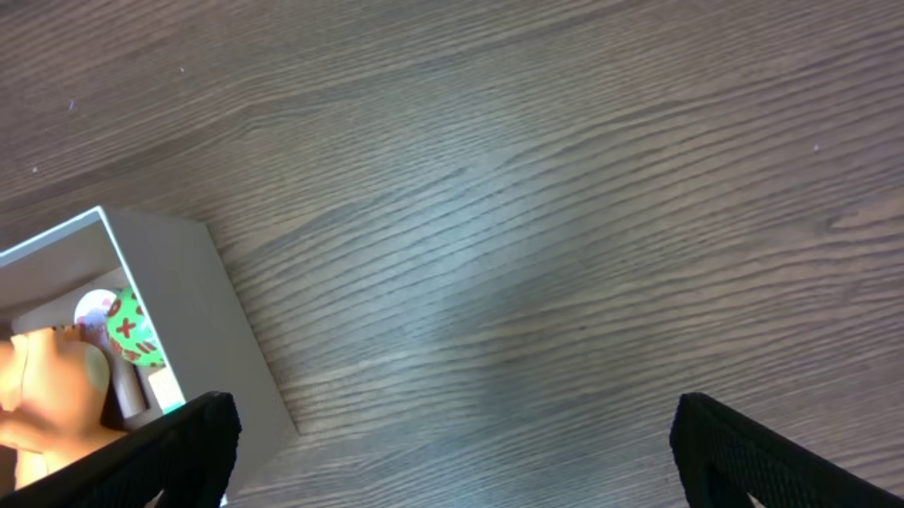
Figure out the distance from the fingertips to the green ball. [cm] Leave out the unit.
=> 28.9
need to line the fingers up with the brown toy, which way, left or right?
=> left
